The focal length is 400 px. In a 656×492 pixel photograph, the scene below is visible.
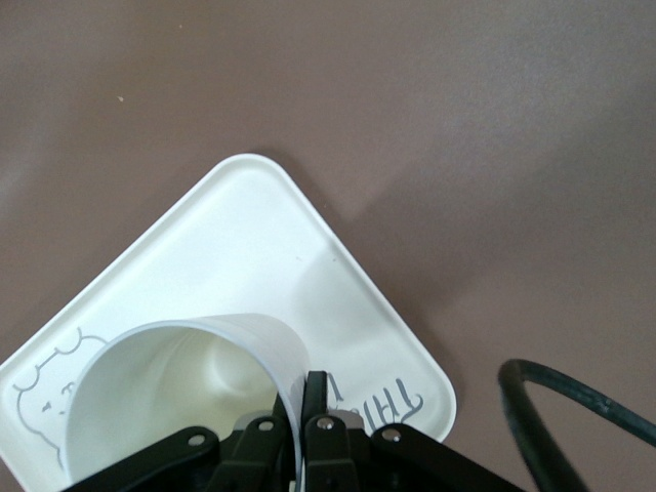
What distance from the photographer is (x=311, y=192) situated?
257mm

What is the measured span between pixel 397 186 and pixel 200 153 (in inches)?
5.28

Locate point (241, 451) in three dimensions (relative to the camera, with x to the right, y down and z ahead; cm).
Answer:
(-2.3, 5.3, 10.3)

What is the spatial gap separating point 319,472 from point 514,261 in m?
0.191

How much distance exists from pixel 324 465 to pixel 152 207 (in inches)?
9.35

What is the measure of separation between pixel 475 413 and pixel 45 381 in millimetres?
317

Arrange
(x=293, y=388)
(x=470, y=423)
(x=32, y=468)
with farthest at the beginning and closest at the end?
(x=32, y=468) → (x=470, y=423) → (x=293, y=388)

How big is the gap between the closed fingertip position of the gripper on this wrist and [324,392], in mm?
25

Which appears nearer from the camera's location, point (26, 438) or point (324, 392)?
point (324, 392)

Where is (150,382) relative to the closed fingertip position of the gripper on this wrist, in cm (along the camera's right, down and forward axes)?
(-6.4, -0.3, 0.0)

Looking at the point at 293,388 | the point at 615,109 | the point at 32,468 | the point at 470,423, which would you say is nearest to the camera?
the point at 293,388

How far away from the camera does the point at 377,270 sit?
253 mm

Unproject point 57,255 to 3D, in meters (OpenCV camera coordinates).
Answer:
(-0.204, 0.006, 0.295)

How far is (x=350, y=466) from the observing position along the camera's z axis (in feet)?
0.301

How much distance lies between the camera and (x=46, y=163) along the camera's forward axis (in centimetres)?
29.1

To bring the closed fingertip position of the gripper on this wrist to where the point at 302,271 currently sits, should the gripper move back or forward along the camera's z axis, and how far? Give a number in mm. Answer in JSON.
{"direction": "forward", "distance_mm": 96}

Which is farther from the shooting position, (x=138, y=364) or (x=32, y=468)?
(x=32, y=468)

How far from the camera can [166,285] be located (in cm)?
27.8

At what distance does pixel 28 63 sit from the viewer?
0.287 metres

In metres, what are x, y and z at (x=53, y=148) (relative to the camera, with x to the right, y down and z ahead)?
(-0.203, -0.073, 0.288)

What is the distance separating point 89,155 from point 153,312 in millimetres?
122

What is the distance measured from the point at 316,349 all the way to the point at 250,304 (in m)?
0.053

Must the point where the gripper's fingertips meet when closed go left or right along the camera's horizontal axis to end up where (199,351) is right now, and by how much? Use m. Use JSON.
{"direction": "left", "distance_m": 0.055}

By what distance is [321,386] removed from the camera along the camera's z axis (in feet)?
0.474

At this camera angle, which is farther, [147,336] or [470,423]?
[470,423]

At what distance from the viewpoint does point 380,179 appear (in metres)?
0.249

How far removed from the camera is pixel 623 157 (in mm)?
223
